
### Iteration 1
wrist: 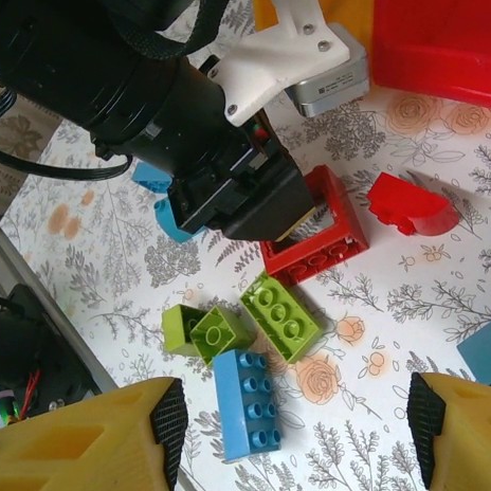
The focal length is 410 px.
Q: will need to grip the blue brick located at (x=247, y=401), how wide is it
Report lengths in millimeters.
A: 36mm

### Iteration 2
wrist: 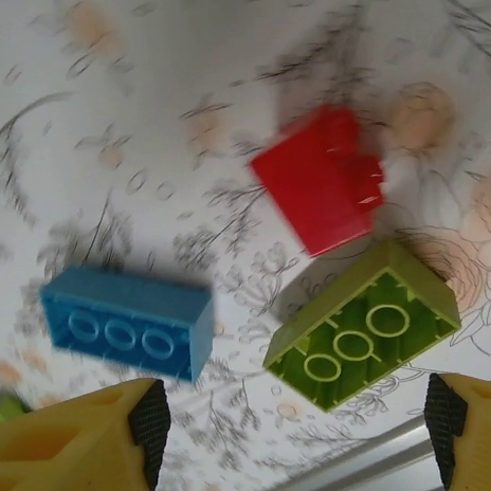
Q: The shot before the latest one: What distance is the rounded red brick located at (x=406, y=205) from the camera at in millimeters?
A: 241mm
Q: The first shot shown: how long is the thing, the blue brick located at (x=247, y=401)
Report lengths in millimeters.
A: 63mm
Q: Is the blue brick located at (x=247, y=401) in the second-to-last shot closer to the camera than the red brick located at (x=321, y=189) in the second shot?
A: No
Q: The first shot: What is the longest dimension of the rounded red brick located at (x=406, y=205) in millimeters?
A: 56mm
